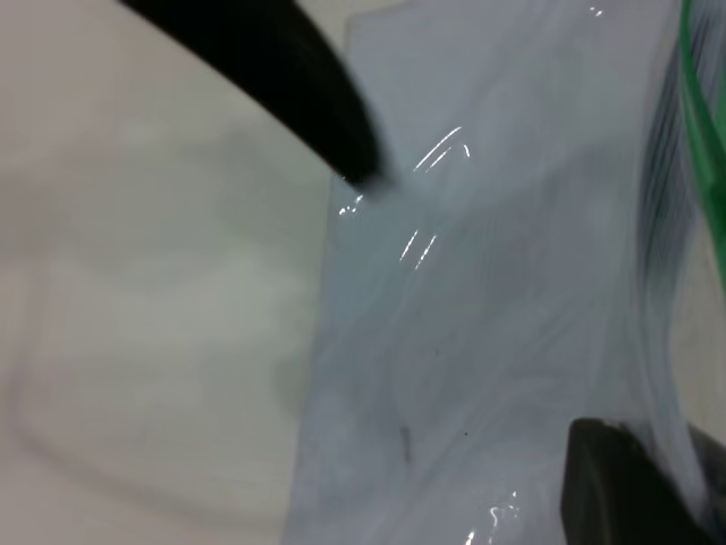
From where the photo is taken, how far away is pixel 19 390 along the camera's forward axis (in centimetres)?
31.6

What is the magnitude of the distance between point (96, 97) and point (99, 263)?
102mm

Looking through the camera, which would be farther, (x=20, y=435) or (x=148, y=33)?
(x=148, y=33)

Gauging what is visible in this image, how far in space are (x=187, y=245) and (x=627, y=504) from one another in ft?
0.874

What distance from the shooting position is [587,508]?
0.332 ft

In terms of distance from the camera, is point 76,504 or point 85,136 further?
point 85,136

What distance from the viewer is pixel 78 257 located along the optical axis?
33.9 centimetres

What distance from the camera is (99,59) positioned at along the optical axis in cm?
38.8

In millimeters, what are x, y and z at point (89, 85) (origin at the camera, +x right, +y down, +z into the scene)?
(-147, -106, 382)

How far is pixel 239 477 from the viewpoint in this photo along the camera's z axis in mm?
281

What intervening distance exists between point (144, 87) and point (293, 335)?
171mm

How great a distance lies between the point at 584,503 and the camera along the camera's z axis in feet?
0.336

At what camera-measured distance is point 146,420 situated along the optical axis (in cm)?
29.8

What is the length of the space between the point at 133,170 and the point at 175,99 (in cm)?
4.6

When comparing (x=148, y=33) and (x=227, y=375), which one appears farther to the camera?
(x=148, y=33)

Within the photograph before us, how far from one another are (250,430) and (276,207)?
10.6 centimetres

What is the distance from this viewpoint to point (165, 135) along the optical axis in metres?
0.359

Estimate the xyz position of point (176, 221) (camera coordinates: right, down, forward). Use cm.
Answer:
(-8.8, -2.7, 33.7)

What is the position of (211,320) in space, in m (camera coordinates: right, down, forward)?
(-0.065, 0.019, 0.311)

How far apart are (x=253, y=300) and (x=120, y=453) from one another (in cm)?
8.5

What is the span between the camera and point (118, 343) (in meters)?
0.316
